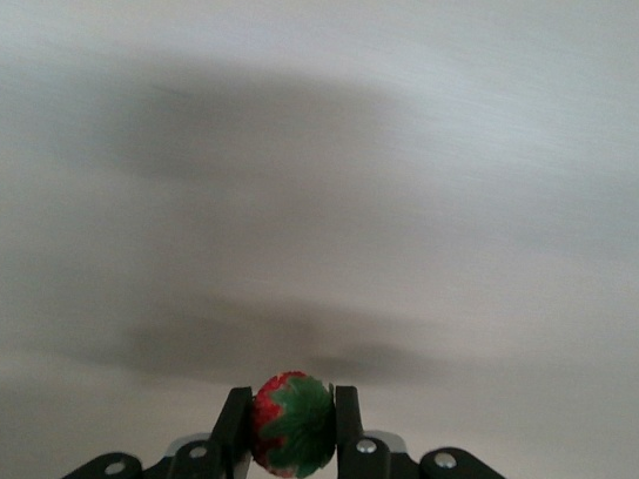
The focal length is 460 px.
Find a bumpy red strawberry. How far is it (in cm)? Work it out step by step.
Position in the image: (293, 407)
Endpoints: (293, 371), (293, 477)
Span in the image = 477 - 371 = 106 px
True span ~ 3.1 cm
Depth = focal length * true span / span in the image = 460 * 3.1 / 106 = 13.5 cm
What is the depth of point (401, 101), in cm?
15.8
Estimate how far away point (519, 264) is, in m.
0.174
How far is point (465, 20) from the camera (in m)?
0.149
